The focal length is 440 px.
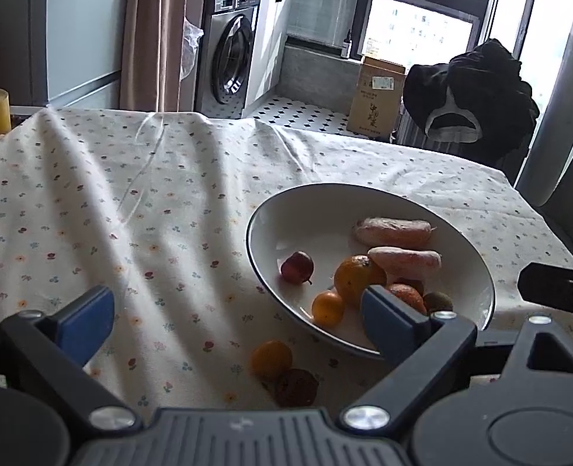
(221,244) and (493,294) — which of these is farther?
(221,244)

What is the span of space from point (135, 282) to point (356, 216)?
8.25 inches

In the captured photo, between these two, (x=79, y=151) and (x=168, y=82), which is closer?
(x=79, y=151)

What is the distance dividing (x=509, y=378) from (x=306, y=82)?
2926mm

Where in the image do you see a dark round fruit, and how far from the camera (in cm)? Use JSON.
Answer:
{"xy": [295, 387], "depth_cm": 24.4}

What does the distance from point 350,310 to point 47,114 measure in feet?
1.440

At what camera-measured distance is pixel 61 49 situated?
33.77 inches

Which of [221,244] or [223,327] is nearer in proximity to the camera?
[223,327]

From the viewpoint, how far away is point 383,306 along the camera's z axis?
0.422ft

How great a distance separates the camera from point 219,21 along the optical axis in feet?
5.290

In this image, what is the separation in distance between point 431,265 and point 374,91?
2.302 meters

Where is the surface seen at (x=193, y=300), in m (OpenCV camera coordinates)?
(-0.065, 0.048, 0.302)

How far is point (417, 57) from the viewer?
2.664m

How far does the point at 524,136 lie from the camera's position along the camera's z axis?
1.152m

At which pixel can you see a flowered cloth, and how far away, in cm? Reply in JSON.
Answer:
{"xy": [104, 196], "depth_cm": 37.1}

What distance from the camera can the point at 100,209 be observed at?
34.8 cm

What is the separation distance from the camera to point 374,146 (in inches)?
23.82

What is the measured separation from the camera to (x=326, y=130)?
250.5 cm

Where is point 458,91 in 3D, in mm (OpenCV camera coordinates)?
(530, -410, 1191)
